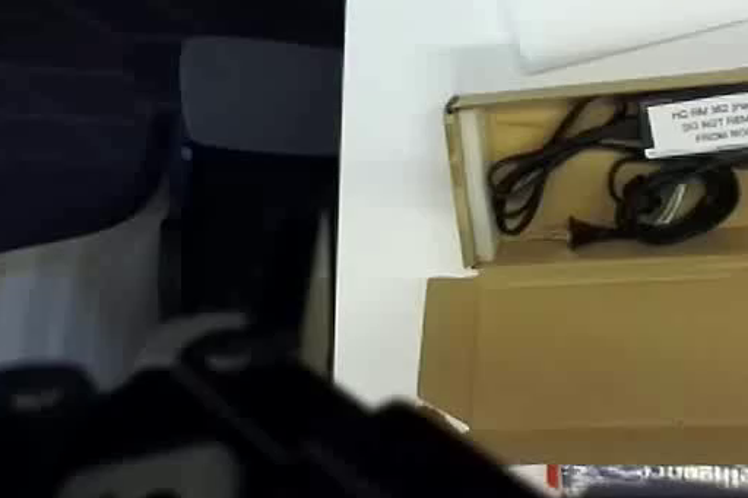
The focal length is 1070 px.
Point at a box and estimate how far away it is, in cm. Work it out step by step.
Pixel: (704, 349)
Opposite edges: (663, 79), (671, 463)
Apparent size = √((671 − 663)² + (463 − 79)²) = 384 px
Real size ≈ 25.2 cm
Distance = focal length × real size / apparent size = 1070 × 25.2 / 384 = 70.2 cm
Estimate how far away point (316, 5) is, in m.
1.58
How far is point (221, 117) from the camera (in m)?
0.97
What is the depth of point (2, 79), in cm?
173.8
